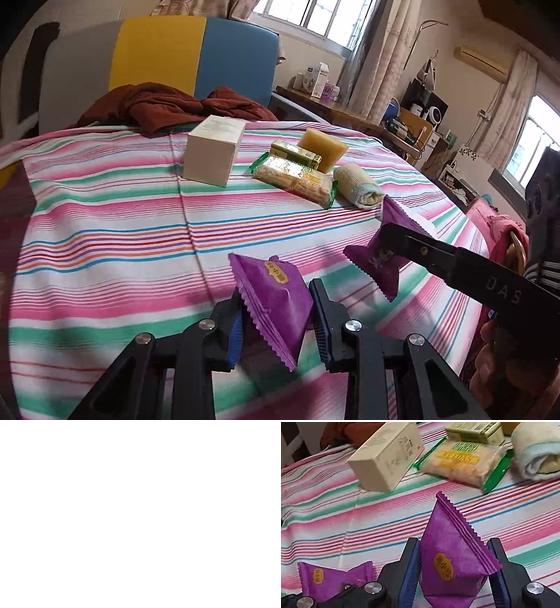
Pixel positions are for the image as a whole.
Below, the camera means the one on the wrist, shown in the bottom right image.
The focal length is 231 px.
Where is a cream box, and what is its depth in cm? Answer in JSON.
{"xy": [387, 457], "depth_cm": 26.7}
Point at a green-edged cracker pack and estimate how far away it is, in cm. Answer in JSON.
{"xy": [462, 460], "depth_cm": 24.7}
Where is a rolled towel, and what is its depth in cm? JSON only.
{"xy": [543, 453], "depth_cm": 18.8}
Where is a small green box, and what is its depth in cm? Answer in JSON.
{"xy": [475, 430], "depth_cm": 26.7}
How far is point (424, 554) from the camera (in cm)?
11.3
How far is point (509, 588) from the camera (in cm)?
7.9
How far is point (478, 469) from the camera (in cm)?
23.0
